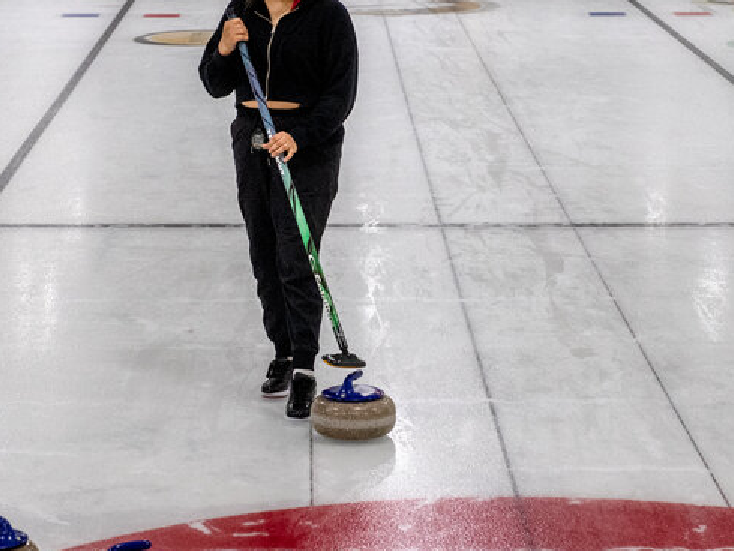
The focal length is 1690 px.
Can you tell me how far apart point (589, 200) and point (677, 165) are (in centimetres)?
95

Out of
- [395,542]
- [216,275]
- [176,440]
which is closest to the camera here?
[395,542]

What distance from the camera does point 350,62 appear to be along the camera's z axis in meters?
5.19

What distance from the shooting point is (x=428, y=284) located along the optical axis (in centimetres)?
678

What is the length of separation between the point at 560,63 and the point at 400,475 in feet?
24.6

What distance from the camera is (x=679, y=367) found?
580cm

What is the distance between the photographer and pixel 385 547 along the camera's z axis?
4290 mm

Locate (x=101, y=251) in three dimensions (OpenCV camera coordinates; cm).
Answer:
(-114, -10, 722)

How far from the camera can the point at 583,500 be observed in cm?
463

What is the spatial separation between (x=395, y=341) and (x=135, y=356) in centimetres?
93

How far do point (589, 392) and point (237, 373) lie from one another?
3.88 ft

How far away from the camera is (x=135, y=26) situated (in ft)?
45.1

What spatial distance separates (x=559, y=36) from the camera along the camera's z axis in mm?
13121

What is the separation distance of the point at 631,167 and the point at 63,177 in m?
2.92

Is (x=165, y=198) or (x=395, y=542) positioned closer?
(x=395, y=542)

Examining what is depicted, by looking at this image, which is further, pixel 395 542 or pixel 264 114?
pixel 264 114

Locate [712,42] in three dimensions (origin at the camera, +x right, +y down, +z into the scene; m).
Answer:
(2.60, -1.75, 12.83)

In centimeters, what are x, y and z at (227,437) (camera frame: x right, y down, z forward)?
(-43, 49, 513)

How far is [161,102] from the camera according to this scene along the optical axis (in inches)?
413

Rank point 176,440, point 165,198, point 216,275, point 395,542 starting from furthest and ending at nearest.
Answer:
point 165,198, point 216,275, point 176,440, point 395,542

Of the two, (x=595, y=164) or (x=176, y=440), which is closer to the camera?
(x=176, y=440)

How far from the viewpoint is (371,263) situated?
705 cm

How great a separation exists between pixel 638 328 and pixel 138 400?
1913mm
